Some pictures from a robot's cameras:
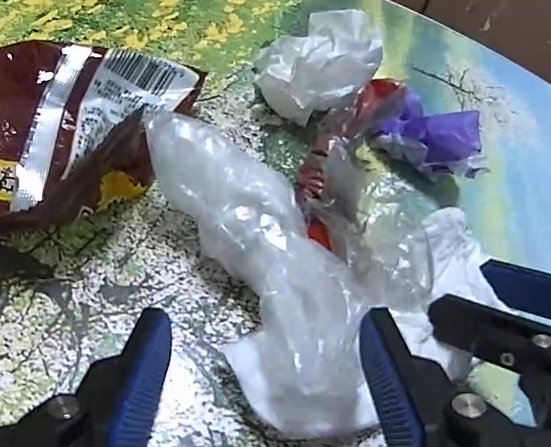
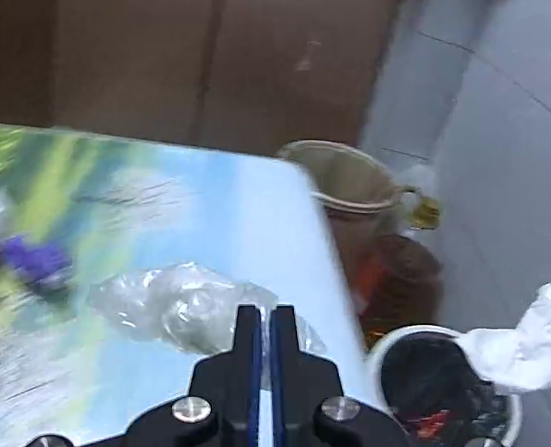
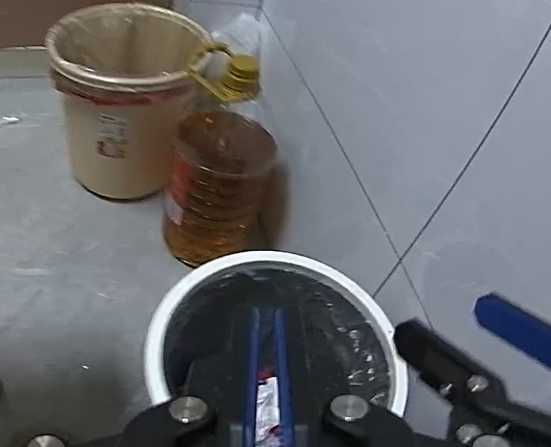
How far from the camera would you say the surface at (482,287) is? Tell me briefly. Close to 36.5cm.
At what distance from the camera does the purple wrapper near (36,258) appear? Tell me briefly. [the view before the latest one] It's about 31.5cm away.
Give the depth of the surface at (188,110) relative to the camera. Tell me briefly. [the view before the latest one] I'd say 124.6cm.
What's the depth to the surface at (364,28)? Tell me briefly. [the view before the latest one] 110.8cm or so.
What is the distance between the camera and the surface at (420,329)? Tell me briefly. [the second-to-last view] It's roughly 68.0cm from the lens.
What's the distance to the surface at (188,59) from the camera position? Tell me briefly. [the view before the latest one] Looks like 115.8cm.
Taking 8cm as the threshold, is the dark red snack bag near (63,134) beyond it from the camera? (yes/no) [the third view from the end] Yes
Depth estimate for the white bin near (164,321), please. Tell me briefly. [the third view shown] 40.1cm from the camera.
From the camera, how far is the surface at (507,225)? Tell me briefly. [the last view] Estimated at 33.6cm.
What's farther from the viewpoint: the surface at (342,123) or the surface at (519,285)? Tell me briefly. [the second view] The surface at (342,123) is more distant.
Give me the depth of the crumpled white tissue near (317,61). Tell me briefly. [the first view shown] That's 20.3cm.
